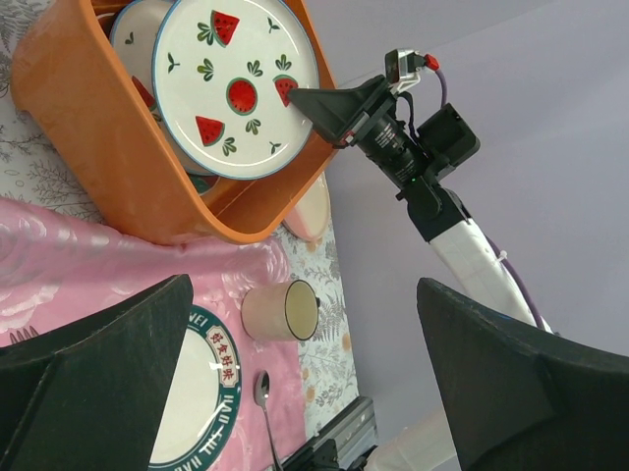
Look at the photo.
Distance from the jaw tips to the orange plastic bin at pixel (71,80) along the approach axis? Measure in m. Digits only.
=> 0.203
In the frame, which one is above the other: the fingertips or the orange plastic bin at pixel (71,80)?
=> the orange plastic bin at pixel (71,80)
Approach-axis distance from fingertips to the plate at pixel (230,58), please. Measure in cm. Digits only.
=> 33.4
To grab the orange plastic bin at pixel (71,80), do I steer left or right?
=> left
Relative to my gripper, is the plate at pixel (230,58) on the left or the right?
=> left
